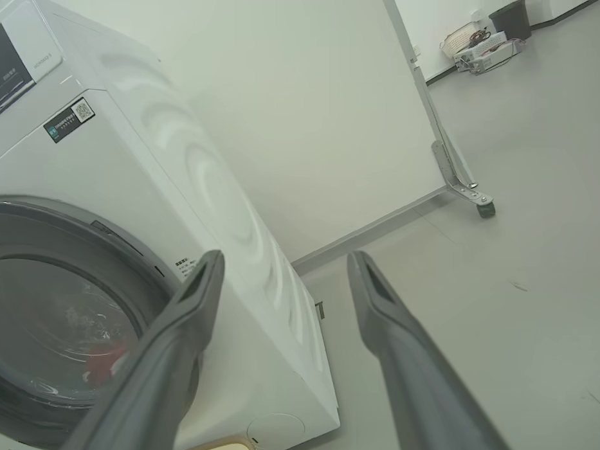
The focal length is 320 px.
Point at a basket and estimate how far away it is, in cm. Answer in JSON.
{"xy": [458, 39], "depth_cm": 232.9}
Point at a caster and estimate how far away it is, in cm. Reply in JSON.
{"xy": [487, 209], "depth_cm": 86.5}
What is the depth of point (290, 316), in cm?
64.8
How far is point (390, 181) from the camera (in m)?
0.990
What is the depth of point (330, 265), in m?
1.129
